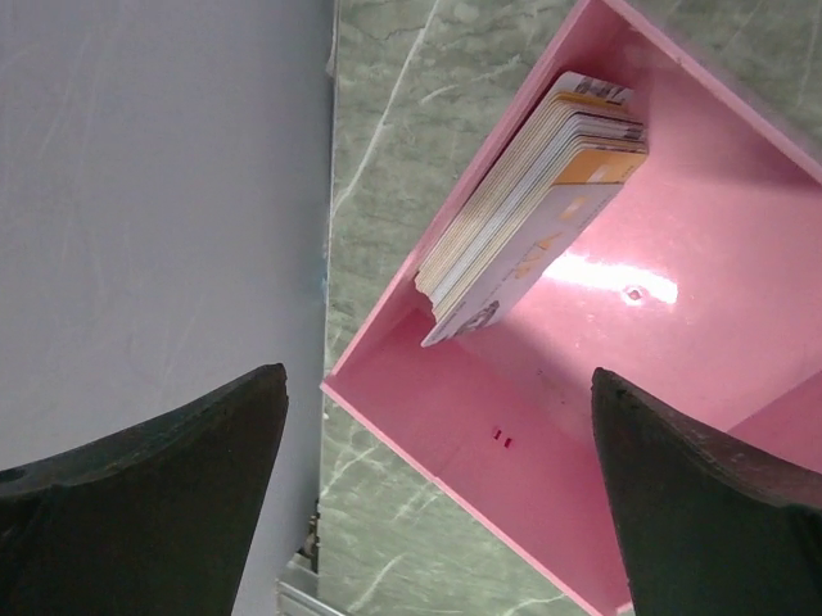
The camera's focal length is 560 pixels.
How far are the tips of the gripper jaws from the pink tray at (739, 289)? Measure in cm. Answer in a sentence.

The gap from the gripper tips to the pink tray is around 13.3 cm.

